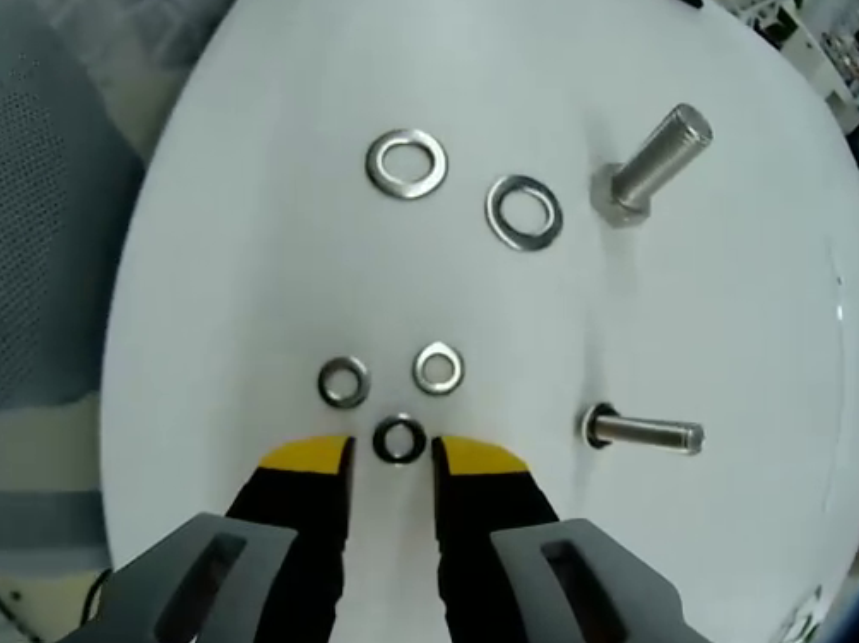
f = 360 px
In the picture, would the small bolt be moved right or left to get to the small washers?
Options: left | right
left
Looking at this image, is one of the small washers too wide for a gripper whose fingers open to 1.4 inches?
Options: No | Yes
No
